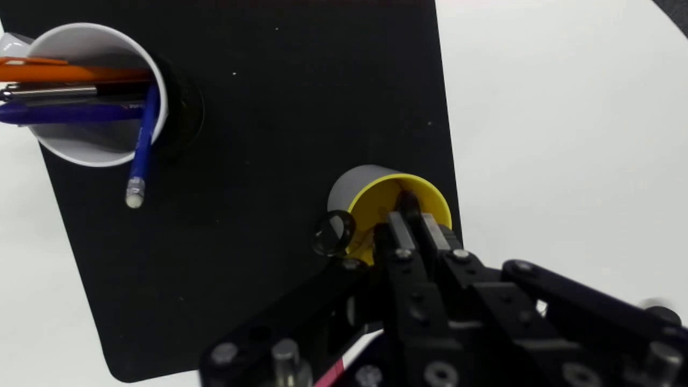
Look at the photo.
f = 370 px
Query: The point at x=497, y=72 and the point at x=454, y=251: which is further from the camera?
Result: The point at x=497, y=72
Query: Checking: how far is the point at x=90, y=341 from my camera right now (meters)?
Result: 0.357 metres
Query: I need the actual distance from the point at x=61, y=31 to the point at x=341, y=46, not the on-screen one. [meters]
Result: 0.208 metres
